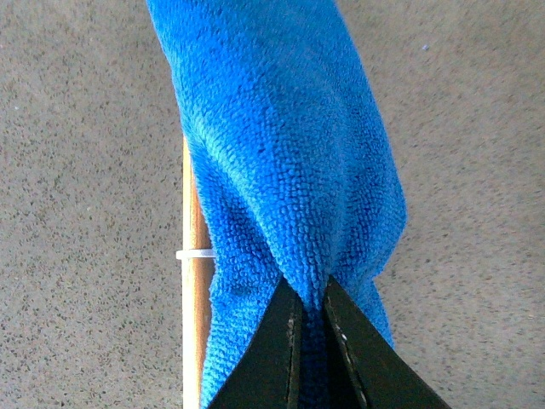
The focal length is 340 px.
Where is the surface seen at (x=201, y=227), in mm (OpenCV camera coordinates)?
(-28, 7, 135)

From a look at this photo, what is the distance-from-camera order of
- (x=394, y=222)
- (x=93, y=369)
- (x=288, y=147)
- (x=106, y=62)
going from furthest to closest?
1. (x=106, y=62)
2. (x=93, y=369)
3. (x=394, y=222)
4. (x=288, y=147)

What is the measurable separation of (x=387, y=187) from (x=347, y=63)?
0.064 m

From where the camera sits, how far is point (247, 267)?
9.7 centimetres

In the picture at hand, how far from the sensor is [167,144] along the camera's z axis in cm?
29.3

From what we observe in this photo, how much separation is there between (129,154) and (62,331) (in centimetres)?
15.2

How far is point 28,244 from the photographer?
0.914 ft

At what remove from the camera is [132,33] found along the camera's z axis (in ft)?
1.052

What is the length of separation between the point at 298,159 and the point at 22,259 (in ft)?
0.938

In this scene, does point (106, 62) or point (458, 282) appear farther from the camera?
point (106, 62)

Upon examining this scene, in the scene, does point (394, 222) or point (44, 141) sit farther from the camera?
point (44, 141)

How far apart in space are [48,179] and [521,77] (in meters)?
0.427

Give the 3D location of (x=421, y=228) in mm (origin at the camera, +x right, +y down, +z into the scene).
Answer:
(120, 15, 273)

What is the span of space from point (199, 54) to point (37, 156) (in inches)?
10.10

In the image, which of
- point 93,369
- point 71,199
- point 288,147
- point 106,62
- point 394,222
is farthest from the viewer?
point 106,62

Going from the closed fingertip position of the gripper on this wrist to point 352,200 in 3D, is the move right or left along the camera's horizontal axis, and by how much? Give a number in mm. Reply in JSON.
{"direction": "right", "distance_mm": 18}

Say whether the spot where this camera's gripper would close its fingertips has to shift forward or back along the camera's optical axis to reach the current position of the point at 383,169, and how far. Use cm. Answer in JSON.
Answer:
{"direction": "forward", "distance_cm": 2.9}

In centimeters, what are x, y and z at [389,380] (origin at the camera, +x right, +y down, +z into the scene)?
(2.1, 3.0, 6.0)

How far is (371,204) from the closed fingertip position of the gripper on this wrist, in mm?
38

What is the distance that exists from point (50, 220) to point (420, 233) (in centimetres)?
30.5

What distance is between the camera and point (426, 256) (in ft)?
0.881

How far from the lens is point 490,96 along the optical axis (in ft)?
0.980

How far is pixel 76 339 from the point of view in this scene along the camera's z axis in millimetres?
261

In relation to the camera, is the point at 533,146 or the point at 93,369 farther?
the point at 533,146

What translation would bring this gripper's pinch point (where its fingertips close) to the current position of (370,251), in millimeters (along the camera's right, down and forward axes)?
(22, -8, 7)

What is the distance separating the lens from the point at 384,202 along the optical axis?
0.123m

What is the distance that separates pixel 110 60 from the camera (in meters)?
0.314
